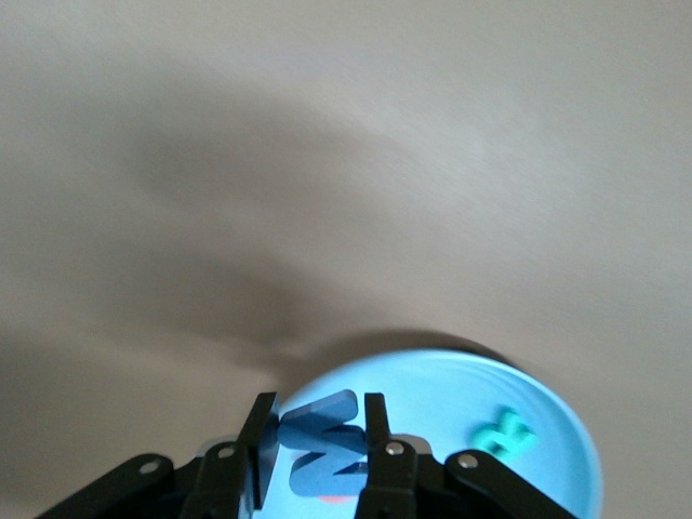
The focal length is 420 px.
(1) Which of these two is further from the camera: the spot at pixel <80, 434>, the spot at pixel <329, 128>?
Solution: Farther: the spot at pixel <80, 434>
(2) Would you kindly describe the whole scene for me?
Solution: A black gripper at the bottom of the picture holds a blue, zigzag letter-like piece above a light-blue round plate. A small teal piece lies on the plate, and a bit of something pink shows beneath the held piece. The rest of the view is a plain beige-grey surface with soft shadows.
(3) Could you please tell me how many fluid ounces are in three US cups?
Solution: Three US cups are equal to 24 US fluid ounces.
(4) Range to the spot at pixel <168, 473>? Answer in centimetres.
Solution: 10.8 centimeters from the camera.
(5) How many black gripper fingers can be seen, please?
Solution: Two
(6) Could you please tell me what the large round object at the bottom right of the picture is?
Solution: A light-blue plate
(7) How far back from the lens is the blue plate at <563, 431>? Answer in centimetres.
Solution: 23.2 centimeters, roughly.
